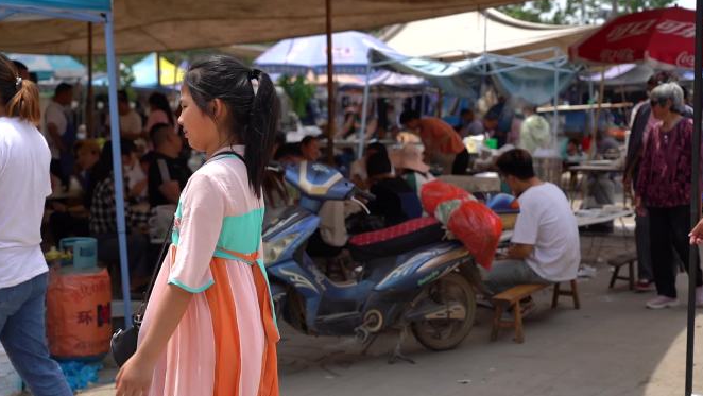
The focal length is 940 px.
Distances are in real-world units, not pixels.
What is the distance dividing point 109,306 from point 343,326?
1449mm

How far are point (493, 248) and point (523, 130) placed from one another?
9127mm

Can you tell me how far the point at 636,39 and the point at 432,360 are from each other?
481 centimetres

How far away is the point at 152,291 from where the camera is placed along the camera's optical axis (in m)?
2.63

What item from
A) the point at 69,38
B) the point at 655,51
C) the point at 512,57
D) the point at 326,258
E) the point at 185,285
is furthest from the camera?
the point at 512,57

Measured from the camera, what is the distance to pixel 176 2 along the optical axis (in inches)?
397

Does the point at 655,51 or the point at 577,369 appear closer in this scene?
the point at 577,369

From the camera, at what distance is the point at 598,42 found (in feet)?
32.6

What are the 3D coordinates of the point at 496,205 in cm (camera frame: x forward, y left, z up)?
(750, -116, -6)

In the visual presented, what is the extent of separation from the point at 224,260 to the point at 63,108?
9.92 meters

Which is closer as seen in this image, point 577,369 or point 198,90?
point 198,90

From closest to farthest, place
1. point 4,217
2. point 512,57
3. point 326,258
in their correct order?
point 4,217 → point 326,258 → point 512,57

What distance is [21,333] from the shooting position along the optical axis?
371cm

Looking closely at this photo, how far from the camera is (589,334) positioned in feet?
21.9

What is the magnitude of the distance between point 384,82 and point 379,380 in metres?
18.3

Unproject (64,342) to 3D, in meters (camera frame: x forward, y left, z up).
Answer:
(5.56, 1.70, -0.86)

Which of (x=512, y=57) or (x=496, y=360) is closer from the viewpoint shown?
(x=496, y=360)

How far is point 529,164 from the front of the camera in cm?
683

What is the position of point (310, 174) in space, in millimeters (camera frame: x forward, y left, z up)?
(5512, 240, 137)

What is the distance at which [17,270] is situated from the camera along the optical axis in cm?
363

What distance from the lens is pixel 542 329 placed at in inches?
270

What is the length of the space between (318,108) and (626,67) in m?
11.3

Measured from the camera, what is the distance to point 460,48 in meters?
18.2
